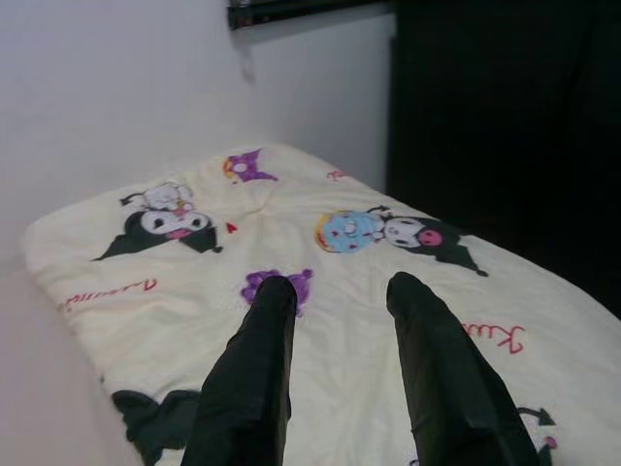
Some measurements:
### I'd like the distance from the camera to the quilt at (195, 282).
60.9 cm

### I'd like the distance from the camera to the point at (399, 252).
66.2 cm

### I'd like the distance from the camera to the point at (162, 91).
81.0 cm

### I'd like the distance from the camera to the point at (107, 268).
64.4 cm

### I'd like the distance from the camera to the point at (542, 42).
87.5 cm

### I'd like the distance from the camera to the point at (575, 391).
45.6 cm

